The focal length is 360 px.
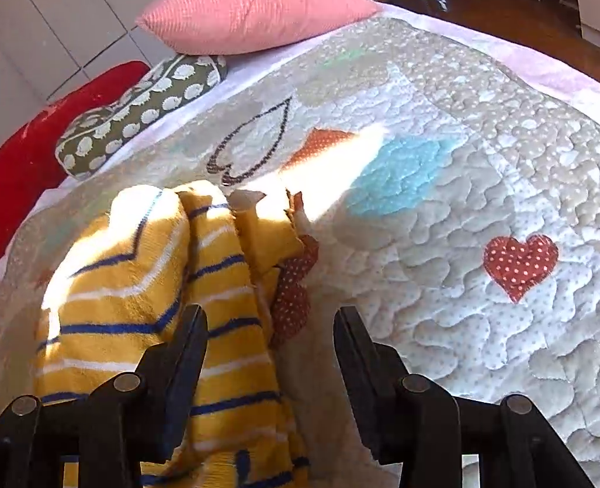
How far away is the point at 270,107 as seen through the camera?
1.389ft

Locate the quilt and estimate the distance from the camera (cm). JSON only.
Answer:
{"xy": [480, 312], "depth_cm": 16.8}

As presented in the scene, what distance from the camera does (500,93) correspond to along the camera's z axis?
10.08 inches

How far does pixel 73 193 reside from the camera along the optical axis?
0.590 metres

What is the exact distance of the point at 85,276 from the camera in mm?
180

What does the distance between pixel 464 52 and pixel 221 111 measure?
1.203ft

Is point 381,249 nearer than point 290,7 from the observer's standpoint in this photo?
Yes

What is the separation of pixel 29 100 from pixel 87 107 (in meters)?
1.592

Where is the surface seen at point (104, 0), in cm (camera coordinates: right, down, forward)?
(-114.7, -144.7, 154.2)

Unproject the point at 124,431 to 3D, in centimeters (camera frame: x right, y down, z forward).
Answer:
(-3.6, 4.0, 6.2)

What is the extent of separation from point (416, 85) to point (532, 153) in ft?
0.494

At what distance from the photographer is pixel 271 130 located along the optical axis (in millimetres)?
400

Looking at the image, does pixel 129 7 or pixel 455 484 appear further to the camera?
pixel 129 7

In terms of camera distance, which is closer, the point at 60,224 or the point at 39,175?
the point at 60,224

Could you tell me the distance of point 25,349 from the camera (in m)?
0.347

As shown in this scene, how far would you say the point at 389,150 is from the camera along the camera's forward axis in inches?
10.96

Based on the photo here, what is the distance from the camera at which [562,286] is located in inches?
5.96

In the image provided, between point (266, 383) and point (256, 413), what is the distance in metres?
0.017
